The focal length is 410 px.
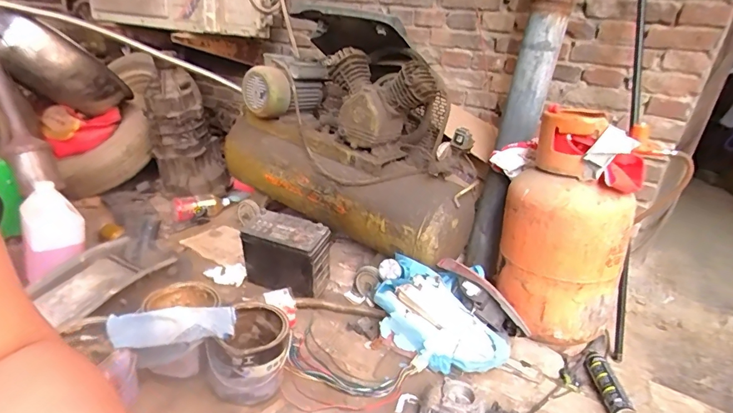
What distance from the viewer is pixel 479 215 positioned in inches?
55.55

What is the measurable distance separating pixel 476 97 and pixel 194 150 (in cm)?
113.8

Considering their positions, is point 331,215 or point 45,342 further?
point 331,215

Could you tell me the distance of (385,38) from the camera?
1.21 metres

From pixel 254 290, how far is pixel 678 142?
1.33m

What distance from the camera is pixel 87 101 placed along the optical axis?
153.2 centimetres

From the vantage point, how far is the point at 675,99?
3.614ft

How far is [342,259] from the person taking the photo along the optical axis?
1.45 metres

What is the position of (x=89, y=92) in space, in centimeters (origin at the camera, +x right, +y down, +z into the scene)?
(-100.0, -41.0, 147.9)

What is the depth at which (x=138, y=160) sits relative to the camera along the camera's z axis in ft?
5.43

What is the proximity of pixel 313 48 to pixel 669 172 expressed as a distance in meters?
1.42

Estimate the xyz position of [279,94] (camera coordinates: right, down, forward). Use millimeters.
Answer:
(-287, -370, 1353)

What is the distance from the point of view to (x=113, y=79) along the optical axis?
149.7cm

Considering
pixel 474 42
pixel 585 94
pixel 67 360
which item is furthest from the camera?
pixel 474 42

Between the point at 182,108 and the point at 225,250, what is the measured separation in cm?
57.3

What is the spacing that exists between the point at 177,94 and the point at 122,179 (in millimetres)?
414

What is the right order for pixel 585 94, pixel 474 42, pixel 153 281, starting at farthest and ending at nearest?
pixel 474 42
pixel 585 94
pixel 153 281

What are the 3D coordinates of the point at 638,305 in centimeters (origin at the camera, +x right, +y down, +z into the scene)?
(86.2, 31.5, 130.2)

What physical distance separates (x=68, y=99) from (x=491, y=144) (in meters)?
1.57

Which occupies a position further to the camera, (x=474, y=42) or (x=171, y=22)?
(x=171, y=22)

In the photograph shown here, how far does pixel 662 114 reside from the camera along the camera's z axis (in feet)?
3.77

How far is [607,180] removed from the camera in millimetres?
915

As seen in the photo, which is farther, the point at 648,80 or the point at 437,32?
the point at 437,32
